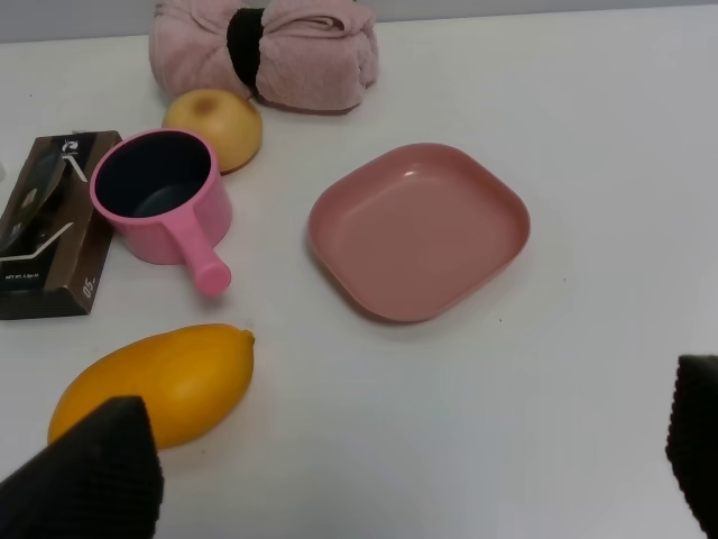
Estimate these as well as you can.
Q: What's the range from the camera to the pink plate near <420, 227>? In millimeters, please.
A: The pink plate near <420, 227> sits about 497 millimeters away.
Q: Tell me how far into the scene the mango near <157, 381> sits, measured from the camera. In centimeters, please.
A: The mango near <157, 381> sits about 38.4 centimeters away.
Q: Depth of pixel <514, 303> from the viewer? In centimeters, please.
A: 45.2 centimeters or so.
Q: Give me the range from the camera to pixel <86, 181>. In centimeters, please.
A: About 51.3 centimeters.
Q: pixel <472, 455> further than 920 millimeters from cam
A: No.
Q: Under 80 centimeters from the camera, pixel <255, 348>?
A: Yes.
